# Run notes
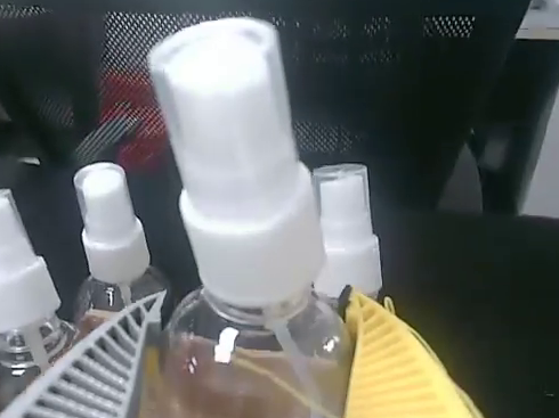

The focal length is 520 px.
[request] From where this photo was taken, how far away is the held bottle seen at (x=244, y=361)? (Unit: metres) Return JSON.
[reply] {"result_m": 0.101}
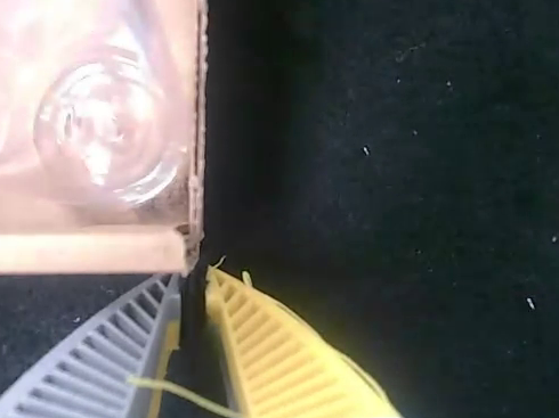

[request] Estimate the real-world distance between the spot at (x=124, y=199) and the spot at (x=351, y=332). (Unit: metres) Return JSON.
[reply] {"result_m": 0.070}
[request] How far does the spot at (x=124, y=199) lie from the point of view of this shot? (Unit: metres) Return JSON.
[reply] {"result_m": 0.136}
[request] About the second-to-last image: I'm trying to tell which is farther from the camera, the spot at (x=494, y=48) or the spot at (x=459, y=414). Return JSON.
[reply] {"result": "spot at (x=494, y=48)"}
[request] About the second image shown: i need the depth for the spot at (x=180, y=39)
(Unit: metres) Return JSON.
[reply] {"result_m": 0.135}
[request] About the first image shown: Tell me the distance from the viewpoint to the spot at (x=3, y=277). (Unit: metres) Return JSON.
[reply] {"result_m": 0.183}
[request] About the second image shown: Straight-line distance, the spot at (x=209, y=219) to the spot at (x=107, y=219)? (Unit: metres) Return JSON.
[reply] {"result_m": 0.027}
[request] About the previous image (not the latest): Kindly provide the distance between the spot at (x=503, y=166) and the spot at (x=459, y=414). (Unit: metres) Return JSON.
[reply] {"result_m": 1.581}
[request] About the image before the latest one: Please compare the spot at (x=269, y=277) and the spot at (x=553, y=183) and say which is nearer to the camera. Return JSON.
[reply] {"result": "spot at (x=269, y=277)"}
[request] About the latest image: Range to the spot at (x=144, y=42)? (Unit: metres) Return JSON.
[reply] {"result_m": 0.136}
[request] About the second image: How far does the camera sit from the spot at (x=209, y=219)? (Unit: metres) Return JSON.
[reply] {"result_m": 0.141}
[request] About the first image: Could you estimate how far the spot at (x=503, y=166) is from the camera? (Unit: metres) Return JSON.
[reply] {"result_m": 1.540}
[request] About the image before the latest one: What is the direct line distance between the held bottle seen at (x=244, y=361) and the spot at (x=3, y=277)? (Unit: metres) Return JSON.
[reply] {"result_m": 0.125}
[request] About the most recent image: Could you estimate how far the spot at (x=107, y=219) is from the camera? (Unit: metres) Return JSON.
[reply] {"result_m": 0.135}
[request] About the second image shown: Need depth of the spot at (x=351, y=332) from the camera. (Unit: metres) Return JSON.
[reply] {"result_m": 0.141}
